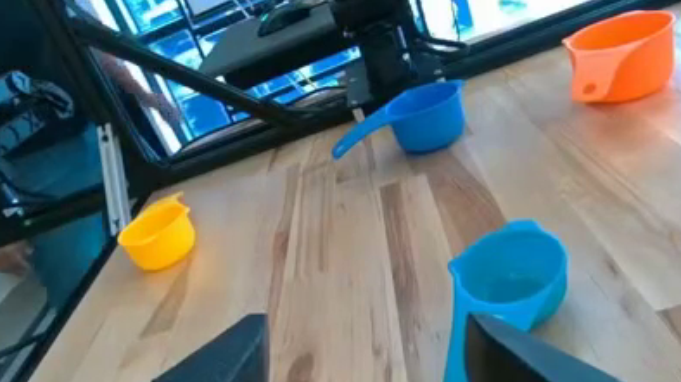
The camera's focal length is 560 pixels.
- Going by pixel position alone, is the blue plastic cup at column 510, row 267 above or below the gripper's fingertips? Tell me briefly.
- In the shot, the blue plastic cup at column 510, row 267 is above the gripper's fingertips.
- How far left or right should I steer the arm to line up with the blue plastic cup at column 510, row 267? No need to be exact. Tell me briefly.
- 10 centimetres right, more or less.
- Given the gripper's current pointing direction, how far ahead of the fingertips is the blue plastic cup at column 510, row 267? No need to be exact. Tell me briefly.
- Something like 20 centimetres.
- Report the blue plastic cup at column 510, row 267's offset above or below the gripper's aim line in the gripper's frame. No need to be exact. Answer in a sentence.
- Move the gripper 7 centimetres down.
